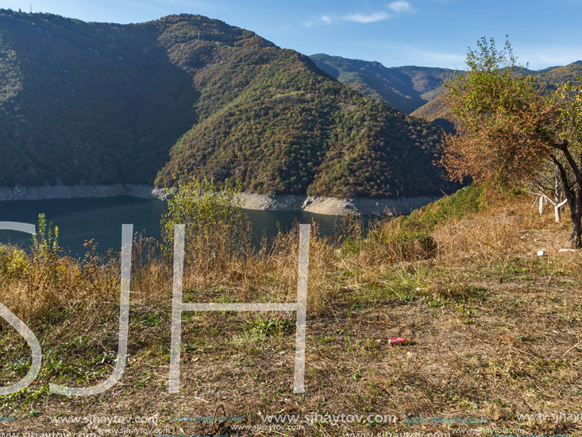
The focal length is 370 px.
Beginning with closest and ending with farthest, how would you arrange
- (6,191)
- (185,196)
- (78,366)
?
(78,366) < (185,196) < (6,191)

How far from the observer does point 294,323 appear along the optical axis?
4269 millimetres

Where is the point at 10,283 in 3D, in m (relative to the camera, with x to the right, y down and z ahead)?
(-3.76, 0.87, 5.29)

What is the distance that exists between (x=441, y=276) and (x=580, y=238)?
446 centimetres

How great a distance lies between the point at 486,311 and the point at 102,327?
4331 mm

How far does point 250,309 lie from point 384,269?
8.75 ft

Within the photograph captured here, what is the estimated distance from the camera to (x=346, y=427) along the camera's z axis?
252 cm

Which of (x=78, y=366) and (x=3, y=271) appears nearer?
(x=78, y=366)

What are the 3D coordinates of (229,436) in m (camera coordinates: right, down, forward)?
(-0.40, 1.42, 2.49)

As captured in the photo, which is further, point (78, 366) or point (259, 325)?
point (259, 325)

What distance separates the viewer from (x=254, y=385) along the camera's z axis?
306 centimetres

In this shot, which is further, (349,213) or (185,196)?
(185,196)

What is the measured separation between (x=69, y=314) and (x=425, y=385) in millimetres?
3794

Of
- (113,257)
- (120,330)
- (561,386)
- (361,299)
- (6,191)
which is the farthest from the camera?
(6,191)

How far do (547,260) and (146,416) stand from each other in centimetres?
691

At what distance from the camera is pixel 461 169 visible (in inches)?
310

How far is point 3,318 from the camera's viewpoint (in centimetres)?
418

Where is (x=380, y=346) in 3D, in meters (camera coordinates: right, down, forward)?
(0.89, 1.27, 3.67)

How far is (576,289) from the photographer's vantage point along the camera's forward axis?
500cm

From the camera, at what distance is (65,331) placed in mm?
3976

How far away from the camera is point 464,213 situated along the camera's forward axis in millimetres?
19605

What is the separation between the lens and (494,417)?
8.18 ft

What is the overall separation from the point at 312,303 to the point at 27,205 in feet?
289
